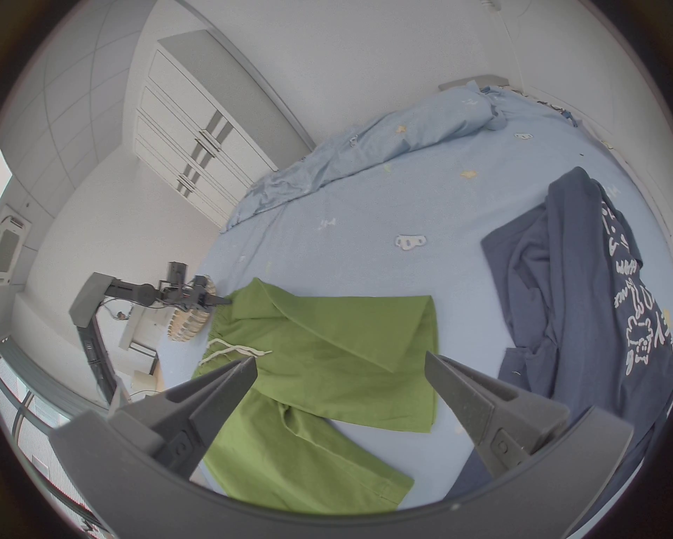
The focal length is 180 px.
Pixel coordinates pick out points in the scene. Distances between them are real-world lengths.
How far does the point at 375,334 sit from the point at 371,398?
74 mm

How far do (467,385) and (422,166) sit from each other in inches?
18.06

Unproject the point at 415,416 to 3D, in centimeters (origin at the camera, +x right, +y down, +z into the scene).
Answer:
(8.1, 14.7, 14.2)

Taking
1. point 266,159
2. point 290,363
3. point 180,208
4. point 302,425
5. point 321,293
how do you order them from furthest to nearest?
1. point 180,208
2. point 266,159
3. point 321,293
4. point 290,363
5. point 302,425

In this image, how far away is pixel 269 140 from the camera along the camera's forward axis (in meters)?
1.159

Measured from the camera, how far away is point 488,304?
170 millimetres

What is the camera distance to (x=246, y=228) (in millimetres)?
868

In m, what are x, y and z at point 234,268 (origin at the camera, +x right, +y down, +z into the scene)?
(-0.386, -0.006, 0.642)

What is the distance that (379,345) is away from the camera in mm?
190

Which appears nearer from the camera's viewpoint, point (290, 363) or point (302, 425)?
point (302, 425)

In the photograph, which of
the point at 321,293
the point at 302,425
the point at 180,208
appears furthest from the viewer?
the point at 180,208

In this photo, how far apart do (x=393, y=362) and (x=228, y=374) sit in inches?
6.12

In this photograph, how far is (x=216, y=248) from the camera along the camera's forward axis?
1.066 meters

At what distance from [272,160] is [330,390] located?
1456 millimetres

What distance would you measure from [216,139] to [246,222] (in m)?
0.874

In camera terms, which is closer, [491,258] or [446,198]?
[491,258]

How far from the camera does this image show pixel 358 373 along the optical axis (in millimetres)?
200

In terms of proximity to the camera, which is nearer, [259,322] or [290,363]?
[290,363]

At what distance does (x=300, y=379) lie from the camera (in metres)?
0.225

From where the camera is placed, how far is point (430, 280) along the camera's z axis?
22.6 cm

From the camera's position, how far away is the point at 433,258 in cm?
24.0

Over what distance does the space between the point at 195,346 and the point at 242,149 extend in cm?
134.4

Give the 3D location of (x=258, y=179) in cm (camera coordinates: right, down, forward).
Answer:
(-64.7, -75.7, 136.6)
